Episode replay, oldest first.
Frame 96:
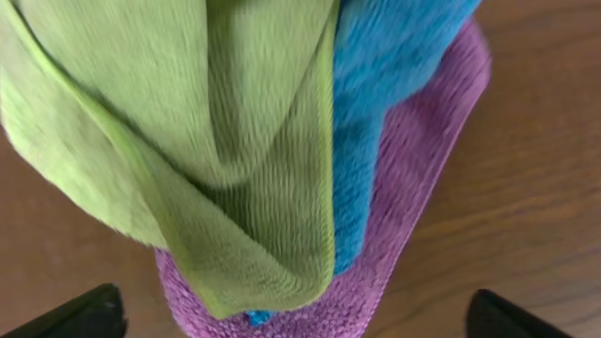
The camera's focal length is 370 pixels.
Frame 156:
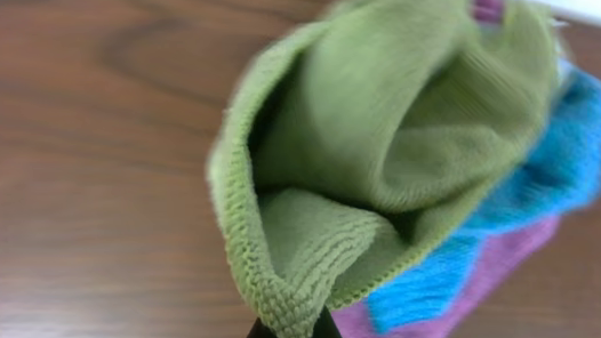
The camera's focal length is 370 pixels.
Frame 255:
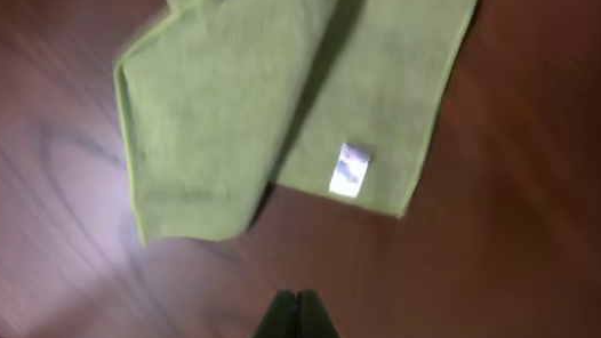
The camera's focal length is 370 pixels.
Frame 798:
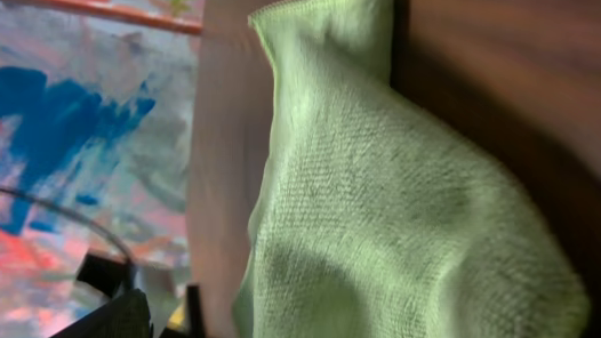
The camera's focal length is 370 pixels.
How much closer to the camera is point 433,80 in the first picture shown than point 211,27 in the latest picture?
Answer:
0.449 m
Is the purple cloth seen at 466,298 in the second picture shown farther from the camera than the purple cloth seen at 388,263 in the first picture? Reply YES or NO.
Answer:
YES
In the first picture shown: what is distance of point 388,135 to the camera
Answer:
0.172 m
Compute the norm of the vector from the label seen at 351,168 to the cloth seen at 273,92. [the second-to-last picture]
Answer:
0.077 m
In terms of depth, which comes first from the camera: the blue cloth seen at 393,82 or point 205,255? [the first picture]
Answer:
point 205,255
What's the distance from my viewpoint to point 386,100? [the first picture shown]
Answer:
0.151 m
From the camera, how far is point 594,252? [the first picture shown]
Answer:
0.173 m
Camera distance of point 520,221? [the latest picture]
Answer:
0.078 m
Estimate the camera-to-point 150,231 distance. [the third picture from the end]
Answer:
0.222 m
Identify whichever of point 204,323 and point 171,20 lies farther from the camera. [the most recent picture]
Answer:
point 171,20
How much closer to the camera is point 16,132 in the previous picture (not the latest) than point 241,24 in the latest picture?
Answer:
0.110 m
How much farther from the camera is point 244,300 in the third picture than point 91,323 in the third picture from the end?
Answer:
0.073 m
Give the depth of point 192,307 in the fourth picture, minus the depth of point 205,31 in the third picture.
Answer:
0.299 m
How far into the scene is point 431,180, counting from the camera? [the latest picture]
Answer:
0.097 m
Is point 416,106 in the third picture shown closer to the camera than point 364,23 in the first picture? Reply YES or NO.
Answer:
NO
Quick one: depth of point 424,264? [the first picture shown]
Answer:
0.166 m
